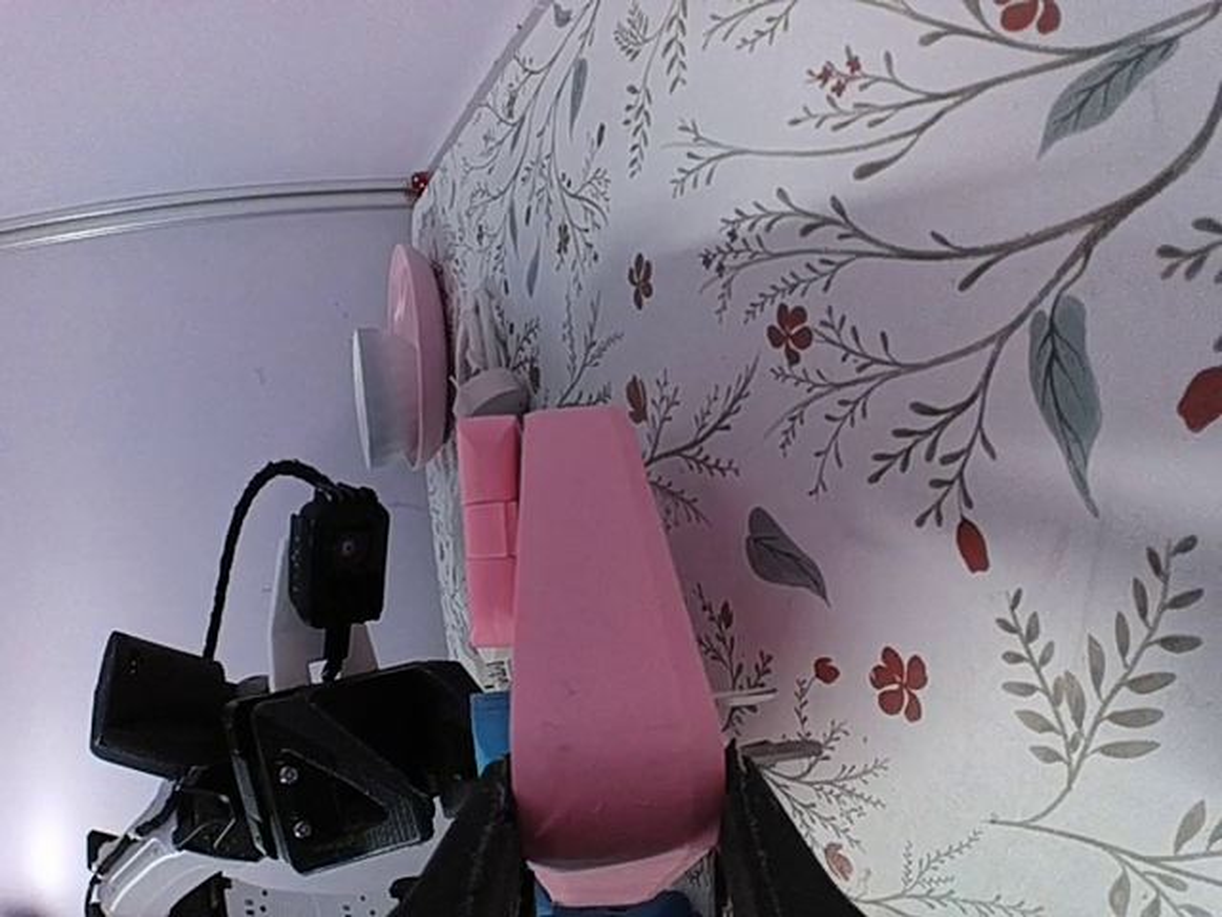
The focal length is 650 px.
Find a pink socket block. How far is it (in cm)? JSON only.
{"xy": [617, 734], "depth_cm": 8.7}
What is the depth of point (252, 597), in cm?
66.2
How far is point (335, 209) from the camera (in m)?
0.643
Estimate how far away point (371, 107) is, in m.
0.443
